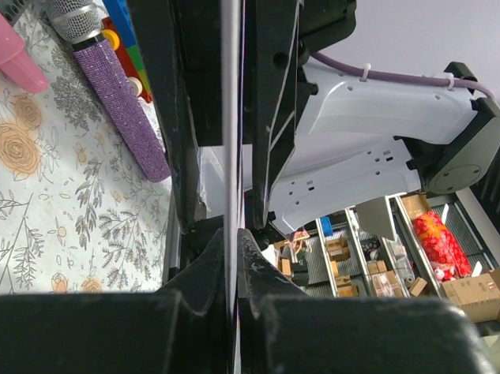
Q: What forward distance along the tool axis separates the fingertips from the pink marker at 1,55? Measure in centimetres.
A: About 16.3 centimetres.
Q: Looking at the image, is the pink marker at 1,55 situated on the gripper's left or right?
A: Left.
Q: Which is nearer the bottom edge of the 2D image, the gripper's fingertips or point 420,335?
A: Point 420,335.
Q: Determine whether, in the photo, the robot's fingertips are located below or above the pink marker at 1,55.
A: Below.
